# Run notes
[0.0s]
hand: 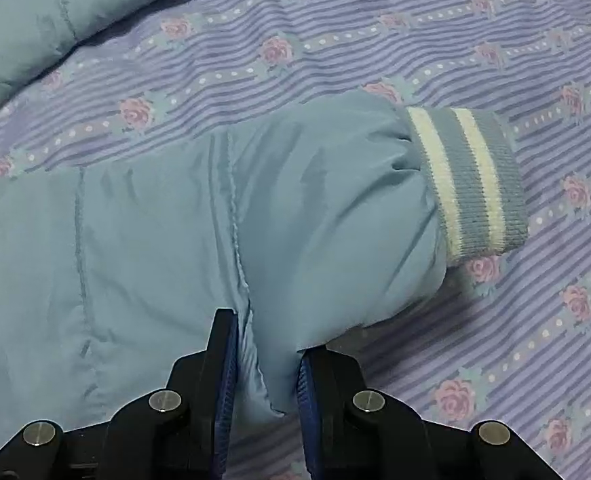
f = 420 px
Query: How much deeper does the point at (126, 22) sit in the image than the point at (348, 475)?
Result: Approx. 163 mm.
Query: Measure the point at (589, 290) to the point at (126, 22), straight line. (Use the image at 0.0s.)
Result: Approx. 321 mm.
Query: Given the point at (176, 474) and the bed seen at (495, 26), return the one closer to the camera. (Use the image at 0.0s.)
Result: The point at (176, 474).
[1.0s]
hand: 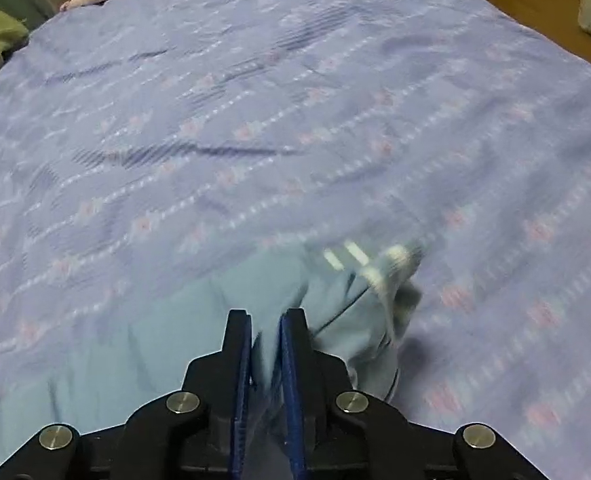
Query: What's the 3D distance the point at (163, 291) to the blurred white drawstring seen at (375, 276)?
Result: Approx. 203 mm.
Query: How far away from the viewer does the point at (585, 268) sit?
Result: Approx. 250 mm.
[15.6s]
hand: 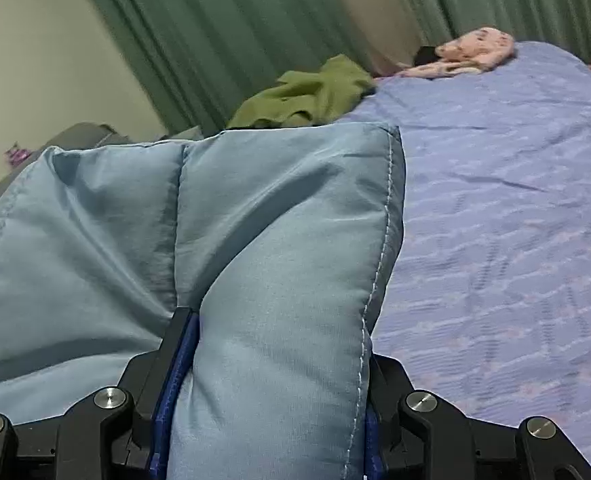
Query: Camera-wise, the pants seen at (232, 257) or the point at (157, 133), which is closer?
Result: The pants seen at (232, 257).
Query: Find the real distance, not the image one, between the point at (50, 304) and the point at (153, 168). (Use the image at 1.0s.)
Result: Approx. 163 mm.
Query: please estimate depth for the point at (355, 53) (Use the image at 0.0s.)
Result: Approx. 225 mm.
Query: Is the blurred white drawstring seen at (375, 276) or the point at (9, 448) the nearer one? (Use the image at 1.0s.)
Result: The blurred white drawstring seen at (375, 276).
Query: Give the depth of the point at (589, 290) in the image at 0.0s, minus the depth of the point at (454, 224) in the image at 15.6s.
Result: -571 mm.
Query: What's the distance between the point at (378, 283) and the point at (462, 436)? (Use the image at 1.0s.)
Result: Approx. 85 mm.
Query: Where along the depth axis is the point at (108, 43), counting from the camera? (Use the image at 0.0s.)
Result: Approx. 224 mm.
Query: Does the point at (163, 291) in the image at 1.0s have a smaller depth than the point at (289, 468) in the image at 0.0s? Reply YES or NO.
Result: NO.
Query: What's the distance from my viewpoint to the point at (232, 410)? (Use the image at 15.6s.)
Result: Approx. 90 mm.
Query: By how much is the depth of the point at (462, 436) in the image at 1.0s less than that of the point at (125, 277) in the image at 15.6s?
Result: 50 mm.
